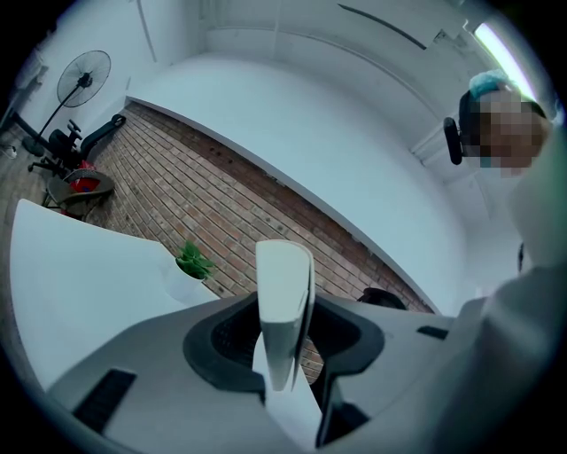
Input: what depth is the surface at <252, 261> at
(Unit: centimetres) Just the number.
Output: 71
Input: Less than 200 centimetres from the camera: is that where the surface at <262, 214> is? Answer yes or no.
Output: Yes
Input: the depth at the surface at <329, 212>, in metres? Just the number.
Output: 0.77
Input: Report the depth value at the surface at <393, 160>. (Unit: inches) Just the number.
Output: 37
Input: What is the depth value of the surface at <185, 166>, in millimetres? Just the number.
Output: 774
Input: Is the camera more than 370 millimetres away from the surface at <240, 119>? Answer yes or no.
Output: Yes
